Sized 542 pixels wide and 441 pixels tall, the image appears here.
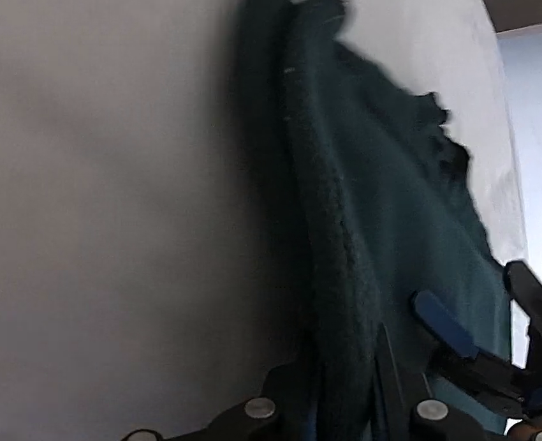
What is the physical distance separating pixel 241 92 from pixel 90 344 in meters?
0.104

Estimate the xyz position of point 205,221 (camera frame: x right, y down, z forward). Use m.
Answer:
(-0.022, 0.000, 0.132)

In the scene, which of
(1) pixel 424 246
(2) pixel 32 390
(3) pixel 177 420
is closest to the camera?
(2) pixel 32 390

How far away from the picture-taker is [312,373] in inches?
3.64

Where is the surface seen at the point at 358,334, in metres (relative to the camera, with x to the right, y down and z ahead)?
(0.022, 0.030, 0.098)

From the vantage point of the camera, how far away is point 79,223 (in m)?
0.099

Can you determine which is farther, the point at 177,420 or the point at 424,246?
the point at 424,246

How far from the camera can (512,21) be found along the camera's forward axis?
171.6 centimetres

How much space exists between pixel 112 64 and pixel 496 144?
0.688 m

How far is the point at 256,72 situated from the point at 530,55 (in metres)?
2.324

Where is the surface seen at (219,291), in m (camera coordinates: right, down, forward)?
(-0.018, 0.024, 0.131)

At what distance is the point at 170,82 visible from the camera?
0.420ft

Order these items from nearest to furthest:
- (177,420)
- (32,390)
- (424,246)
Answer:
(32,390)
(177,420)
(424,246)

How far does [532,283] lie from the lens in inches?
6.29

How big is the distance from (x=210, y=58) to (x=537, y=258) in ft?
5.483

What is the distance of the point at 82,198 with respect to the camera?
0.100 m

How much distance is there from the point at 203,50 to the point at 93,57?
0.158 ft

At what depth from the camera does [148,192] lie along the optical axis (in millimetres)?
117

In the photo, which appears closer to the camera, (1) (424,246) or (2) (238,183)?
(2) (238,183)

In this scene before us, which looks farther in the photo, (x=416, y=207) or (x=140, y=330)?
(x=416, y=207)

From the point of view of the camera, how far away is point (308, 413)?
0.253ft

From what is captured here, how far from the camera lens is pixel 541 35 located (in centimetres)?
170.6

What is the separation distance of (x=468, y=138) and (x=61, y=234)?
47.4 centimetres
